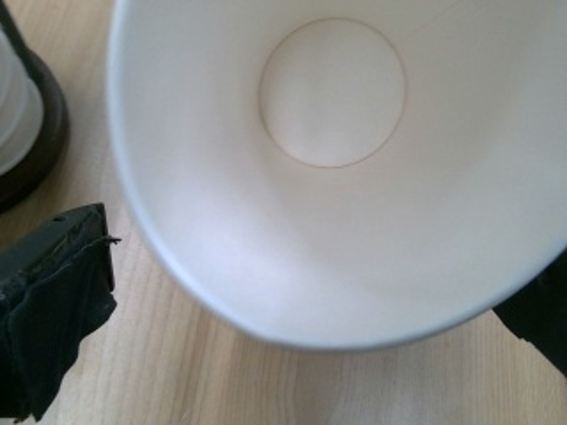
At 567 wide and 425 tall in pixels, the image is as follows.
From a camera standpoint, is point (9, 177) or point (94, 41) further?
point (94, 41)

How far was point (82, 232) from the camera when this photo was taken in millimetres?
75

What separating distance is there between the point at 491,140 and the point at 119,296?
161mm

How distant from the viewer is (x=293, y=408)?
0.576 feet

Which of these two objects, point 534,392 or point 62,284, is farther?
point 534,392

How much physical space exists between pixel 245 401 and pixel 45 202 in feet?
0.446

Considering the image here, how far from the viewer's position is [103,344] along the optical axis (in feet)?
0.553

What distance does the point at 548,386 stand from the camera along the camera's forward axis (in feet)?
0.659

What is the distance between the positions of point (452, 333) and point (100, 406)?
0.171m

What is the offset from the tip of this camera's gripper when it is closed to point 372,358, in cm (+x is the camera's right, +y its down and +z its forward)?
(4.2, 6.3, 7.5)

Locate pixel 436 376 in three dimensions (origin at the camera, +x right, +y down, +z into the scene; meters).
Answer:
(0.074, 0.080, 0.192)

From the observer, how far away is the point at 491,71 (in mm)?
93

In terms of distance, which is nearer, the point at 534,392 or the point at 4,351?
the point at 4,351

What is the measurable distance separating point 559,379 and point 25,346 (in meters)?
0.239

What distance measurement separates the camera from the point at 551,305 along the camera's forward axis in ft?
0.239

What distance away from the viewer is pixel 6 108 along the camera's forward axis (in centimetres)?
15.4

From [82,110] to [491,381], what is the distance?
253mm

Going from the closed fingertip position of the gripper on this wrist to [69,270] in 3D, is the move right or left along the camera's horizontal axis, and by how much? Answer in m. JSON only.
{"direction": "left", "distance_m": 0.041}

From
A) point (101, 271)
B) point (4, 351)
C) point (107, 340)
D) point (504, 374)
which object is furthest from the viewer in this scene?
point (504, 374)

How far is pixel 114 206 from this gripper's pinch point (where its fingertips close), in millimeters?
114

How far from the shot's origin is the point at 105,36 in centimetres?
21.6

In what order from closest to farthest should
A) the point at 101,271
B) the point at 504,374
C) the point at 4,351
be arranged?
the point at 4,351 < the point at 101,271 < the point at 504,374

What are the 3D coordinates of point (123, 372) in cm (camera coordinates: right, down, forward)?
(-7.2, 7.2, 16.7)

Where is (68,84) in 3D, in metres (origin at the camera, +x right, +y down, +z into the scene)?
(-0.119, -0.071, 0.204)

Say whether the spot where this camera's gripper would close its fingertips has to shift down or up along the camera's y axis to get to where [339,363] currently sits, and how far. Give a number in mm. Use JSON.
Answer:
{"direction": "down", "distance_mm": 65}

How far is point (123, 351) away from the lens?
16.9 centimetres

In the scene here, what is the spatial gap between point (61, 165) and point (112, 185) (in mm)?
29
